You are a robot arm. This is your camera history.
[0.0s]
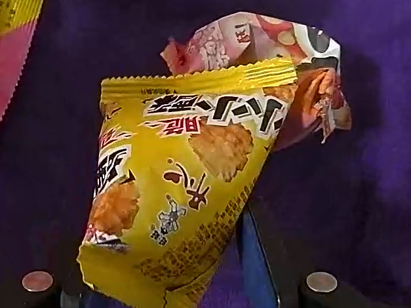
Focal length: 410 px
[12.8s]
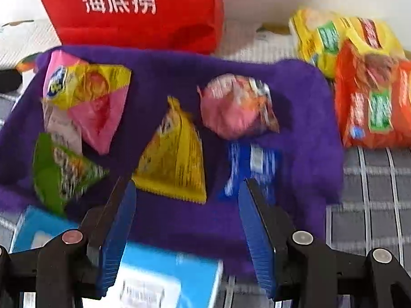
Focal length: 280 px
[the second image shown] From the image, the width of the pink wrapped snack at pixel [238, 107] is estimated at 6.6cm.
